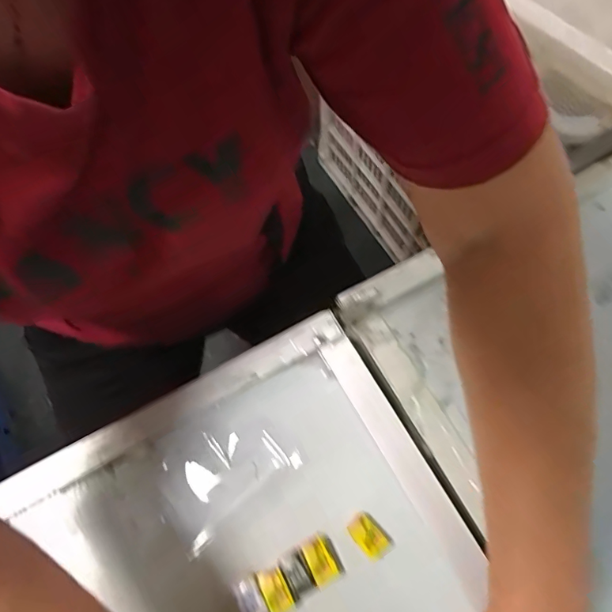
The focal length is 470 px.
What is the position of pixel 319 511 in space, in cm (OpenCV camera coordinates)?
(0.9, 14.6, 33.1)

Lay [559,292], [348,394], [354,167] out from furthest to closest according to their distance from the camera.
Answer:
[354,167]
[348,394]
[559,292]

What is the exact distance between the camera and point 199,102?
21.2 cm

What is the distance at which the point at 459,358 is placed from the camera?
260mm

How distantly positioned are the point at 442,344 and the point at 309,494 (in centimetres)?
15.6

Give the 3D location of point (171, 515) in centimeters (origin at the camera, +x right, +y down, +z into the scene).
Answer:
(-9.6, 14.8, 33.1)

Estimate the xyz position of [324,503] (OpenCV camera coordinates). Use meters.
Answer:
(0.013, 0.141, 0.333)

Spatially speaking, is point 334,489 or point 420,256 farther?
point 420,256

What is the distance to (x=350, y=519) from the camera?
0.33 meters

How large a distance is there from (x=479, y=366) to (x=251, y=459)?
0.19 meters

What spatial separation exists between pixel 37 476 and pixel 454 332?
314mm

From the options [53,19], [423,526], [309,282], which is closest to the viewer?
[53,19]

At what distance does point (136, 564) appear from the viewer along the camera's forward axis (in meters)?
0.33

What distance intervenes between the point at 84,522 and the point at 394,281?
0.30 meters

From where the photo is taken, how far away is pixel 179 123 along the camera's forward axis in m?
0.22

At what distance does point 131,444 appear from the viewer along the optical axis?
35.6 centimetres

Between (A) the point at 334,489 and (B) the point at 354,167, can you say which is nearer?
(A) the point at 334,489

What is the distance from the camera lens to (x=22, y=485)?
0.34 meters

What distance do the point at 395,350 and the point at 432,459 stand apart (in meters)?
0.09

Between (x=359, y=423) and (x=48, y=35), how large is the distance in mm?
298

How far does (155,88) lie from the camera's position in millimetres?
204

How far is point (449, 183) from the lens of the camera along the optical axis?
0.22 meters
